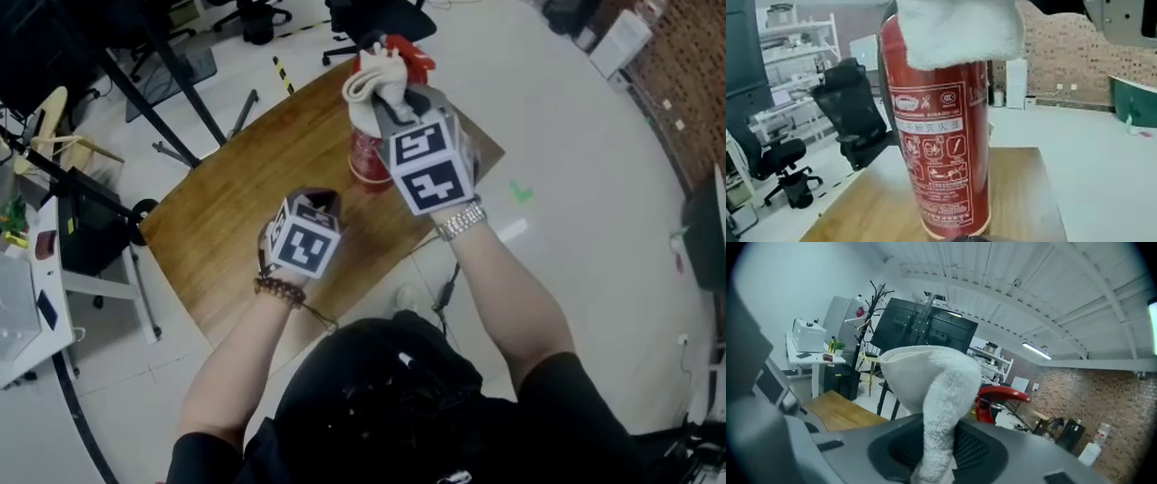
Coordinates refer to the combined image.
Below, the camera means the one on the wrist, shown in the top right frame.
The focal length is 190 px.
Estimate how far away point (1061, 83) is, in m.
3.126
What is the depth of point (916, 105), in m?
0.195
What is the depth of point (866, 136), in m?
1.479
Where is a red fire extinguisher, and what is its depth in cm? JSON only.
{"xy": [942, 150], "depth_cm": 21.6}
